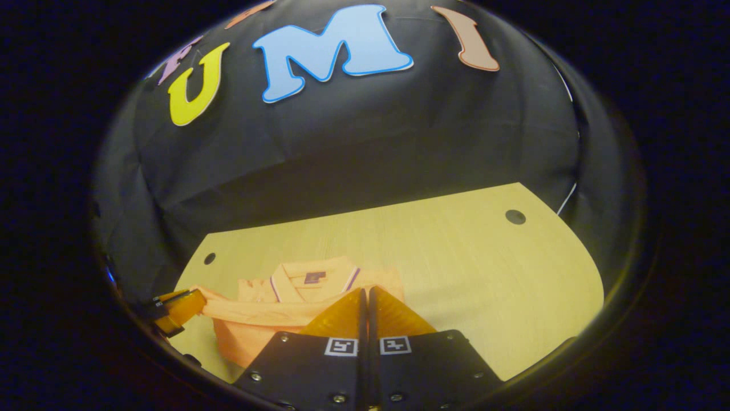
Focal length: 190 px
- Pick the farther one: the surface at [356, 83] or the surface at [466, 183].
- the surface at [466, 183]
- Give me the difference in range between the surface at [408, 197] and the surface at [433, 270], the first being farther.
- roughly 19.7 cm
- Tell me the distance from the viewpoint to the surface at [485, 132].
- roughly 35.8 cm
